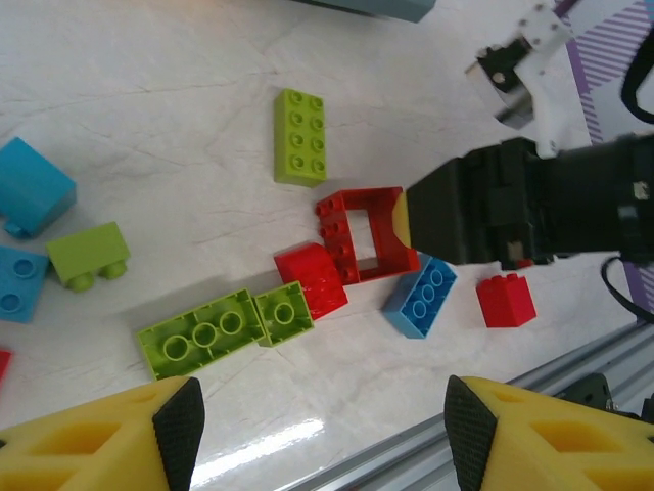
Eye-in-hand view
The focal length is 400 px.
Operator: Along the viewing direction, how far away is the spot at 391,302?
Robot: About 0.307 metres.
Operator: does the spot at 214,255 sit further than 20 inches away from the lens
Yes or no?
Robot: No.
